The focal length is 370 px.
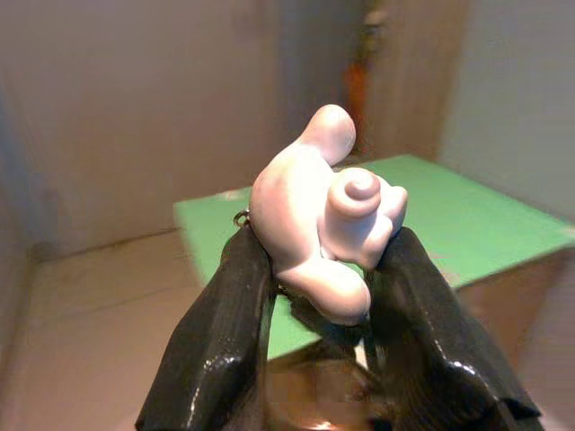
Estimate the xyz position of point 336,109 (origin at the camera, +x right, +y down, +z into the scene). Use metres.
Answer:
(0.012, -0.028, 0.095)

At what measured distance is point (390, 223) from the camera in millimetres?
78

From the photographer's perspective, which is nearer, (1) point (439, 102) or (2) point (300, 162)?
(2) point (300, 162)

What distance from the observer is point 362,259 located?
0.079 meters

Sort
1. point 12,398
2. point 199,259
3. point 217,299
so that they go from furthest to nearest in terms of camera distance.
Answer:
point 12,398, point 199,259, point 217,299

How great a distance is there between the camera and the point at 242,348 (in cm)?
5.8

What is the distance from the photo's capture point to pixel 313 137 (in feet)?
0.294

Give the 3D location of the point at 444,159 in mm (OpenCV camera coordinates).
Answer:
(367, -136, 860)

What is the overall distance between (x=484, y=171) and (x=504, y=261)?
1.050 ft

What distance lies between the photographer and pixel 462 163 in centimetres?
82.8

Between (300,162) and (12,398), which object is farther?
(12,398)

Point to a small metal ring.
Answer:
(240, 218)

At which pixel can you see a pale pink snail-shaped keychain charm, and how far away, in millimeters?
(323, 210), 80 millimeters

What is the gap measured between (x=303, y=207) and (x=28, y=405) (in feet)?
3.638

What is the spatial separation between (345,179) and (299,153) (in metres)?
0.014

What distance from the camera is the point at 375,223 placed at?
7.7cm

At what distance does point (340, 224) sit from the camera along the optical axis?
0.077 m

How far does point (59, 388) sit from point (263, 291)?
1094 mm

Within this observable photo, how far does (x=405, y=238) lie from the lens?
0.081 metres
